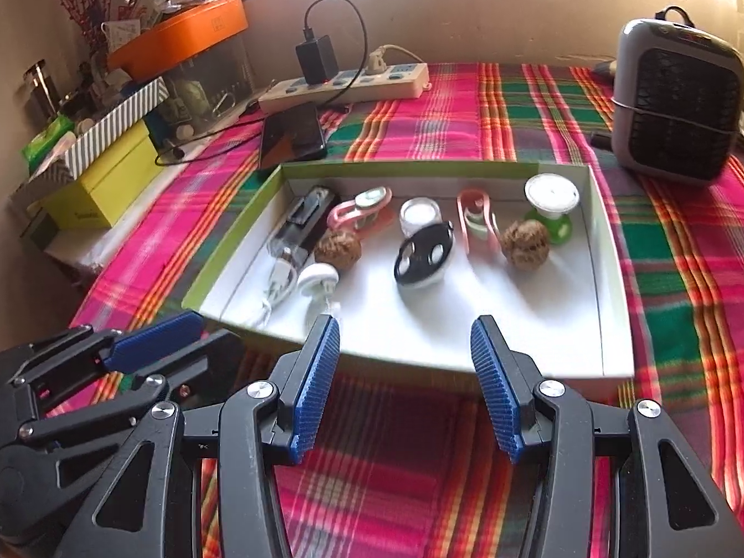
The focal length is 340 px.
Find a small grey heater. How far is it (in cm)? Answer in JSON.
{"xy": [677, 104], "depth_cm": 17.7}
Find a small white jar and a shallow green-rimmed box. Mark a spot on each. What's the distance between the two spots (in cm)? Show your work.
Small white jar: at (420, 214), depth ≈ 22.0 cm
Shallow green-rimmed box: at (614, 286), depth ≈ 14.5 cm
Gap in the image plane ≈ 10.2 cm
Depth gap = 22.0 − 14.5 = 7.5 cm
Distance = √(gap in the image plane² + depth gap²) = √(10.2² + 7.5²) = 12.7 cm
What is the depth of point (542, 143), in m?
0.291
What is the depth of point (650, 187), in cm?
22.6
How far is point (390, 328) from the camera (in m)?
0.185
